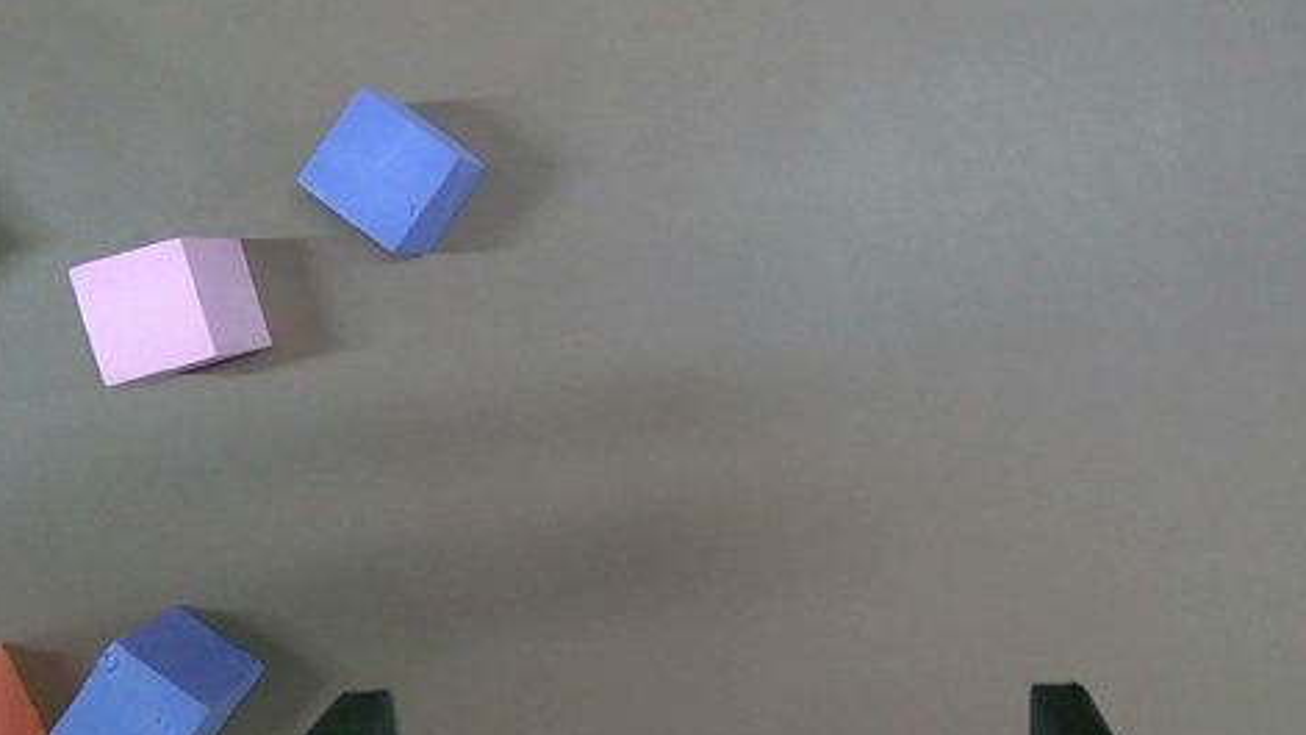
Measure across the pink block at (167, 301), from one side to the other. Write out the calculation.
Actual span ≈ 6.3 cm
Opposite edges: (151, 244), (186, 367)
Span in the image = √((186 - 151)² + (367 - 244)²) = 128 px
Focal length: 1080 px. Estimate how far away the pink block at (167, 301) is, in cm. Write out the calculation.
Depth = focal length · actual span / span in the image = 1080 · 6.3 / 128 = 53.2 cm
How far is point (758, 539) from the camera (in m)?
0.597
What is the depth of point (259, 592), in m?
0.597
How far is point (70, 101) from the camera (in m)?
0.582
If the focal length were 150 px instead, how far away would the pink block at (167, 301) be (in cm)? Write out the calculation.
Depth = focal length · actual span / span in the image = 150 · 6.3 / 128 = 7.4 cm
